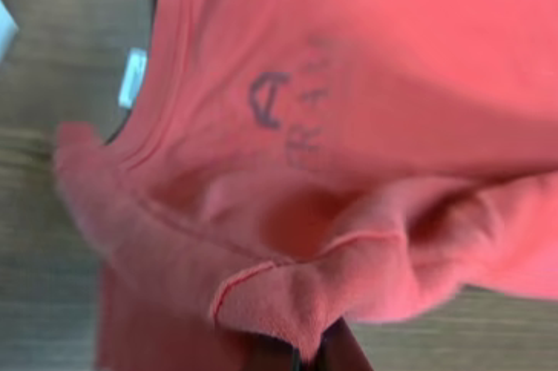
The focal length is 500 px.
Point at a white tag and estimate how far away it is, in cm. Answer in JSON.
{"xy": [135, 68], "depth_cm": 29.4}
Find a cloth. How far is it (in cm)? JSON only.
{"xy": [469, 97], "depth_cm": 36.8}
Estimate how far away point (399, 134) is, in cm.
35.0
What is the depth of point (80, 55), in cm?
28.5
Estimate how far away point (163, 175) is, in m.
0.283
